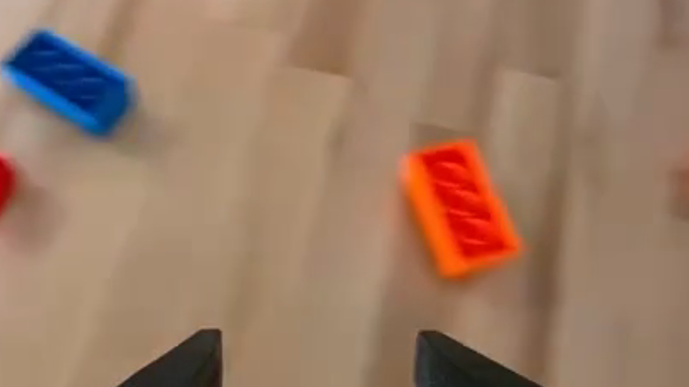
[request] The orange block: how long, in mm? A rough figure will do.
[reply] 67 mm
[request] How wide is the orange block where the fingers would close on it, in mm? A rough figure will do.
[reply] 41 mm
